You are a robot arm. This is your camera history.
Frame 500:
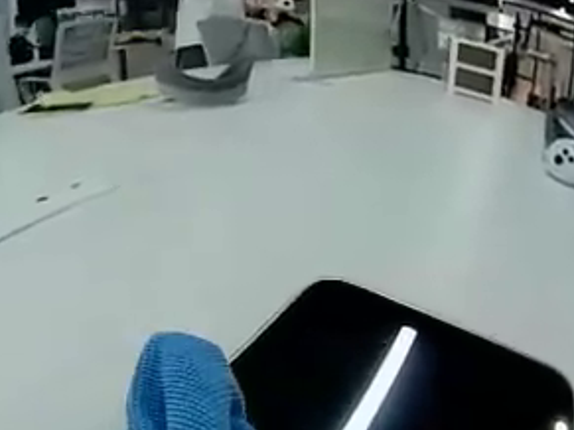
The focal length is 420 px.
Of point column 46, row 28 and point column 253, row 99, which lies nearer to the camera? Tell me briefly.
Going with point column 253, row 99.
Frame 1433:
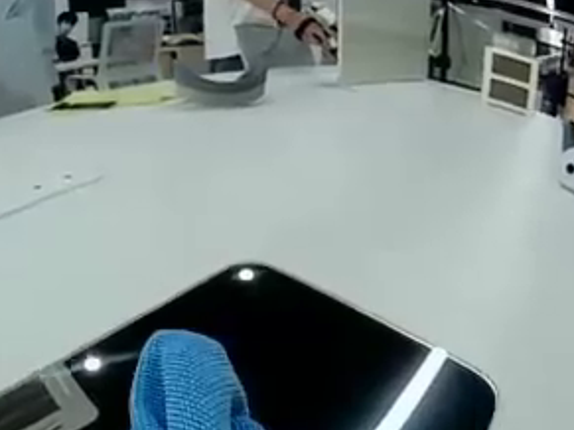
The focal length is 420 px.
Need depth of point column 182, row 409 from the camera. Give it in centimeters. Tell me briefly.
Somewhere near 10.8 centimeters.
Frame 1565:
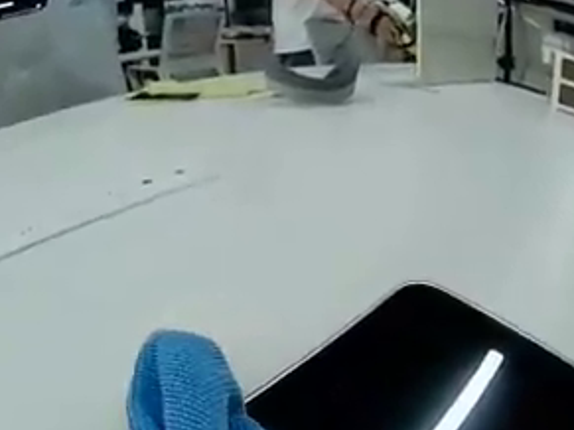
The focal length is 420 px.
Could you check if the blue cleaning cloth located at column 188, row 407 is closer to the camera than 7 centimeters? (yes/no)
No.
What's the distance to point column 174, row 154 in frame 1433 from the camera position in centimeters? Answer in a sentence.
That's 44.2 centimeters.
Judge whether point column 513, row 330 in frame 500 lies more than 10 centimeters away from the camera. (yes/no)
Yes.
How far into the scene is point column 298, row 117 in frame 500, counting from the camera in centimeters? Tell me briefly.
Somewhere near 62.0 centimeters.
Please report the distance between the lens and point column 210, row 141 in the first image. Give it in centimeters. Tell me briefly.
Roughly 47.9 centimeters from the viewpoint.
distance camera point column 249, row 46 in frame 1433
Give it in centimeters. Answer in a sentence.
That's 145.9 centimeters.
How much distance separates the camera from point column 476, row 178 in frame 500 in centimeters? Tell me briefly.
Looks like 44.9 centimeters.
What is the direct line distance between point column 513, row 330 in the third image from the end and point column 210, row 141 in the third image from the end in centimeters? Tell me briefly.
Approximately 37.8 centimeters.
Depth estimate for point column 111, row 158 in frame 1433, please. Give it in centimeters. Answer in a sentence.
The camera is 42.9 centimeters from point column 111, row 158 in frame 1433.
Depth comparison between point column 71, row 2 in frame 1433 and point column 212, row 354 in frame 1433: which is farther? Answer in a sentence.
That would be point column 71, row 2 in frame 1433.
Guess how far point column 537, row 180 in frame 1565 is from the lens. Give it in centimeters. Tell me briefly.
42.4 centimeters from the camera.
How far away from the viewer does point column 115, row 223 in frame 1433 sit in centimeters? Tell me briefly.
Roughly 28.6 centimeters from the viewpoint.
